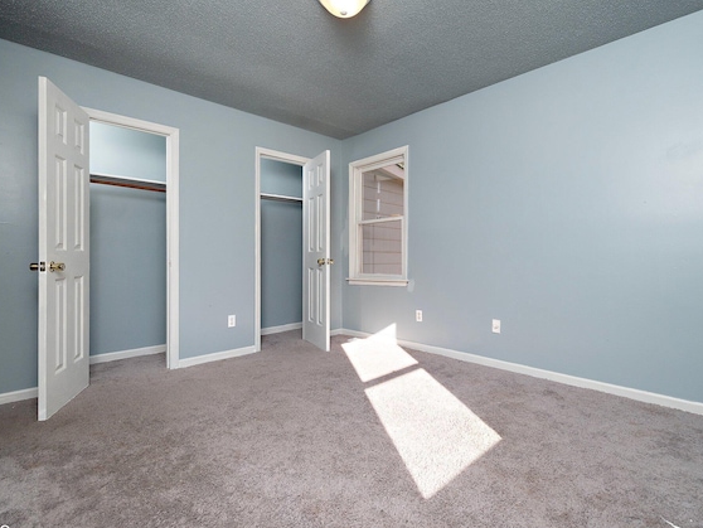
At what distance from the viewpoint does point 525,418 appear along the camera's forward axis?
2015mm

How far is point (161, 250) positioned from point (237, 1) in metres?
2.57

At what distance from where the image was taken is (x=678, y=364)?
6.90ft

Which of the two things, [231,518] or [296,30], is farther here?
[296,30]

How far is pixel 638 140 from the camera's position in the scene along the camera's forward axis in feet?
7.29

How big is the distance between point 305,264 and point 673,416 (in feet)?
11.0

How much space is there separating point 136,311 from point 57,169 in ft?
5.59

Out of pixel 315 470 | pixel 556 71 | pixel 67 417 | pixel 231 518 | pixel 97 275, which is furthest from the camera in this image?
pixel 97 275

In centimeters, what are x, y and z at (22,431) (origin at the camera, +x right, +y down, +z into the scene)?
(-181, 92, 202)

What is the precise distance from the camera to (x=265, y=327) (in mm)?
4589

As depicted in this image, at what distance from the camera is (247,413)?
2192 millimetres

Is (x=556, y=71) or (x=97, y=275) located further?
(x=97, y=275)

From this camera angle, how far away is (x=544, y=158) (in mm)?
2656

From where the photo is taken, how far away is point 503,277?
2917 mm

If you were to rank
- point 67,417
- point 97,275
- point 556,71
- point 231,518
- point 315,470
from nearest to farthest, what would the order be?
point 231,518 < point 315,470 < point 67,417 < point 556,71 < point 97,275

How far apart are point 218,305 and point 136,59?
2.10 metres

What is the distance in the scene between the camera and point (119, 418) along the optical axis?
7.05ft

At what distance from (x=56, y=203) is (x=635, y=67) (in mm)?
3878

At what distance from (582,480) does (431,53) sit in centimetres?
268

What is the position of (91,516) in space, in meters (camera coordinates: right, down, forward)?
(-0.95, 0.92, 1.34)

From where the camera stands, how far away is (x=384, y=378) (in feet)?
9.05

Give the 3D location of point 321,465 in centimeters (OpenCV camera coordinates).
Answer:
(-13, 92, 162)
